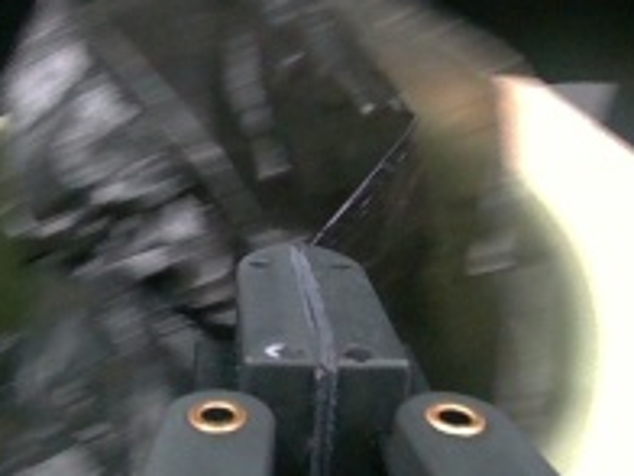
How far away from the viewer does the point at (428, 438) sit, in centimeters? Measured from the camera, the point at (428, 438) is 7.2 cm away.
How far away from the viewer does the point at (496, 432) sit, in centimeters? Measured from the camera, the point at (496, 432) is 7.3 cm away.
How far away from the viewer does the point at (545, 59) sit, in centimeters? Measured from the camera, the point at (545, 59) is 164.1 cm away.
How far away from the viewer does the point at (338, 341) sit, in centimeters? Measured from the camera, the point at (338, 341) is 8.5 cm away.
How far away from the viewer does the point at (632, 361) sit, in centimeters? Measured from the camera, the point at (632, 361) is 44.2 cm away.
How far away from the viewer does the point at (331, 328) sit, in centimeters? Measured from the camera, the point at (331, 328) is 8.8 cm away.
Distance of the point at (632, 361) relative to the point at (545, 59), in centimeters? A straight line from the point at (545, 59) to the point at (632, 361) would be 132.5 cm long.
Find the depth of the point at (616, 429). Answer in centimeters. The camera is separated from the point at (616, 429) by 40.2 cm.
